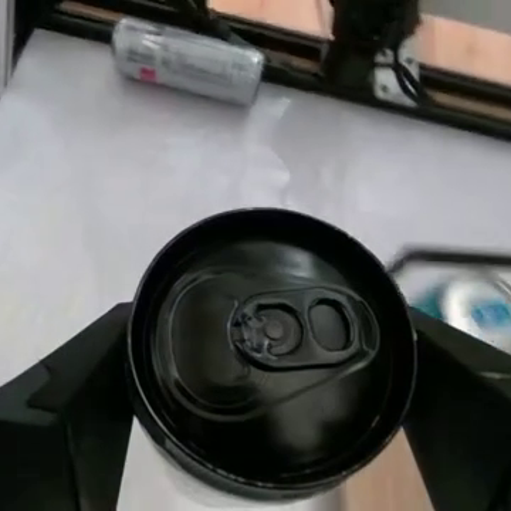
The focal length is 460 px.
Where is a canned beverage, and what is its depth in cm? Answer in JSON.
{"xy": [166, 56], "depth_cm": 46.5}
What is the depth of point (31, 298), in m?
0.402
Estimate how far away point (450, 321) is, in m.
0.246
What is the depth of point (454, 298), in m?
0.252
